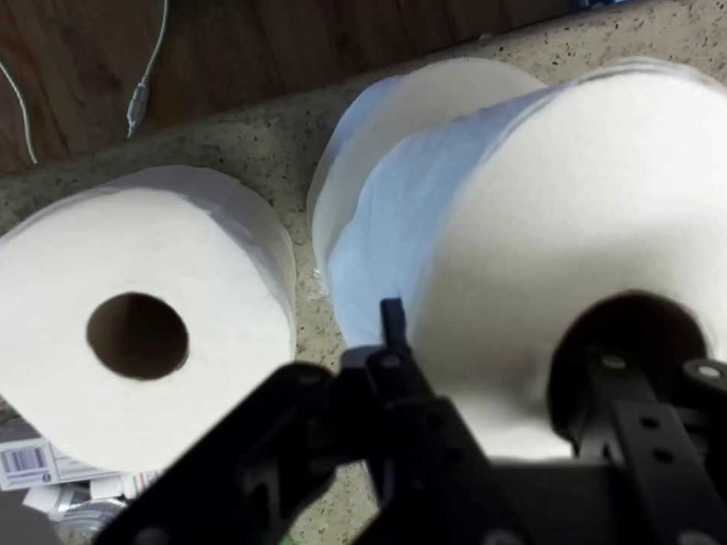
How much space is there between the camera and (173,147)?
331 mm

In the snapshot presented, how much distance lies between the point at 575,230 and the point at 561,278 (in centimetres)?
1.2

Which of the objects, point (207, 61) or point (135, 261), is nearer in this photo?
point (135, 261)

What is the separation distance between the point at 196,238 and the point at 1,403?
23.4cm

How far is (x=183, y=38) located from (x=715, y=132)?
1.160 meters

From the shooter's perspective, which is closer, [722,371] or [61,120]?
[722,371]

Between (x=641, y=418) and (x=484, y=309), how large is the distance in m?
0.045

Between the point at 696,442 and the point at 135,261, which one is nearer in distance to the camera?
the point at 696,442

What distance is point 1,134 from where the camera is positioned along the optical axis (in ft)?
3.691

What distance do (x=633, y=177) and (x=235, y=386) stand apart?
191 mm

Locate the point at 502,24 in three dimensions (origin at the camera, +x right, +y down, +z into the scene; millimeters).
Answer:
(291, -521, 1169)

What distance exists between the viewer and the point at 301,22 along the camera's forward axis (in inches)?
44.07

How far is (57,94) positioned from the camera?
1.113 metres

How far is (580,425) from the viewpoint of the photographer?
0.109m

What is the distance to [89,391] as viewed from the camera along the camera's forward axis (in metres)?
0.246

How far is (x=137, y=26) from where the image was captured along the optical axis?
1.091m

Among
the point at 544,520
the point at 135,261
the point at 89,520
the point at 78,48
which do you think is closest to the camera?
the point at 544,520

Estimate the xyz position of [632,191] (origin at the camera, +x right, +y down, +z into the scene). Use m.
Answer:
(0.061, -0.018, 0.126)

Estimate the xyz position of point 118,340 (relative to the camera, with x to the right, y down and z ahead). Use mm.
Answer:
(-112, 31, 252)

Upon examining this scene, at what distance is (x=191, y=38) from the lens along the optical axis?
110.9 cm

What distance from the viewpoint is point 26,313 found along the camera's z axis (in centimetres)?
23.2

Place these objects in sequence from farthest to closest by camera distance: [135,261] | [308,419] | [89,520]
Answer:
[89,520]
[135,261]
[308,419]

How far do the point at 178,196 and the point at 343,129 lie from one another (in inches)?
4.73
